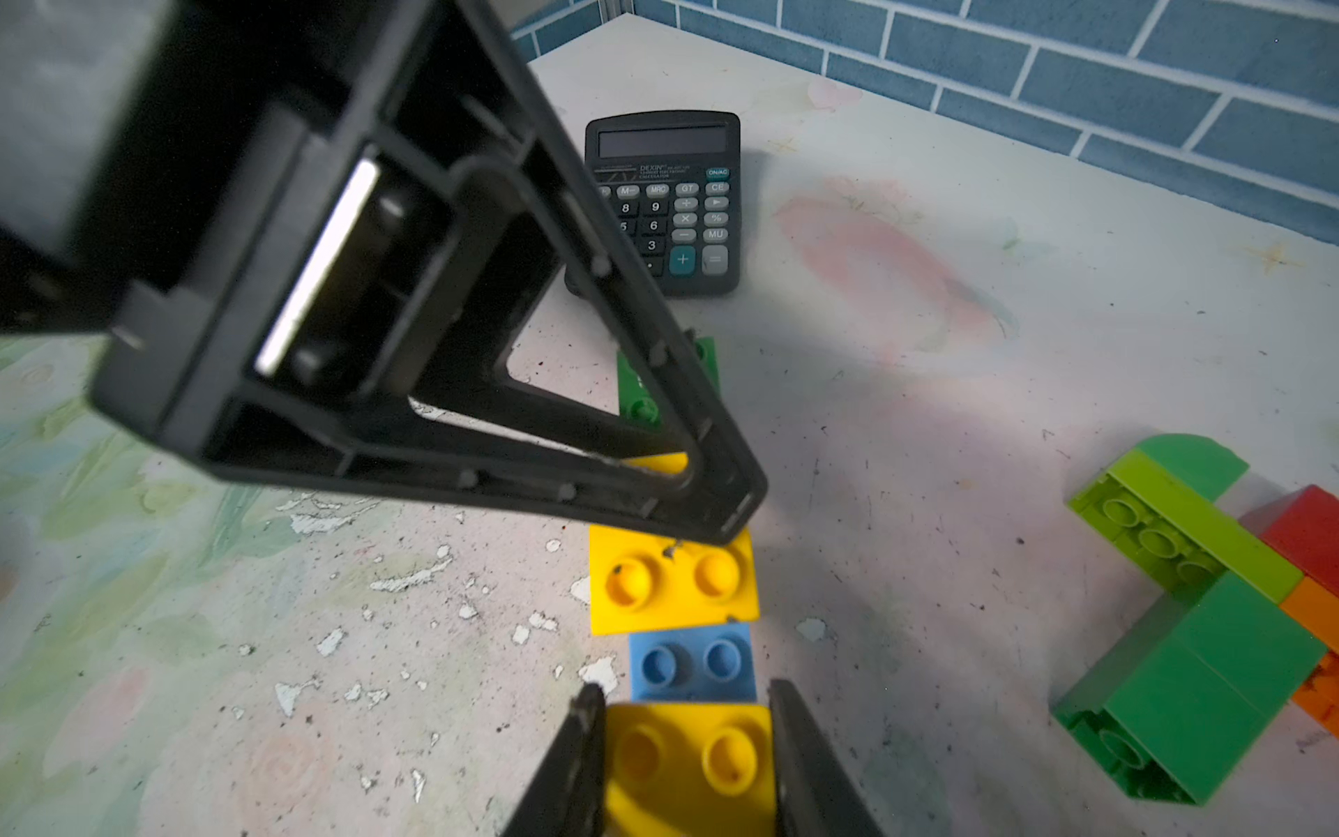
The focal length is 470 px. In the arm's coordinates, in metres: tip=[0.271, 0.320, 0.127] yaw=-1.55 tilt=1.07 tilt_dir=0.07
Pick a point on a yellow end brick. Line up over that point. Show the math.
Yellow end brick: at (689, 769)
Spot straight below the gripper: (679, 703)
Gap right in the picture ~ 0.003 m
Gap up in the picture ~ -0.011 m
Picture right, in the arm's axes = (cos(yaw), sin(yaw)) = (cos(-1.55), sin(-1.55)) = (0.021, -1.000)
Picture up, in the arm's axes = (-sin(yaw), cos(yaw)) = (1.000, 0.021)
Move = gap right * picture right + gap up * picture up = 0.003 * (0.021, -1.000) + (-0.011) * (1.000, 0.021) = (-0.011, -0.003) m
New position = tip + move = (0.271, 0.320) + (-0.011, -0.003) = (0.260, 0.317) m
Length of the move = sqrt((-0.011)**2 + (-0.003)**2) = 0.011 m
Lined up before moving (within 0.02 m)? 0.011 < 0.02, so yes
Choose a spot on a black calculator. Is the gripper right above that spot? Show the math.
Black calculator: at (667, 202)
Spot straight below the gripper: (679, 703)
Gap right in the picture ~ -0.018 m
Gap up in the picture ~ 0.312 m
Picture right, in the arm's axes = (cos(yaw), sin(yaw)) = (cos(-1.55), sin(-1.55)) = (0.021, -1.000)
Picture up, in the arm's axes = (-sin(yaw), cos(yaw)) = (1.000, 0.021)
Move = gap right * picture right + gap up * picture up = -0.018 * (0.021, -1.000) + 0.312 * (1.000, 0.021) = (0.312, 0.025) m
New position = tip + move = (0.271, 0.320) + (0.312, 0.025) = (0.583, 0.345) m
Length of the move = sqrt(0.312**2 + 0.025**2) = 0.313 m
Lined up (within 0.02 m)? 0.313 >= 0.02, so no
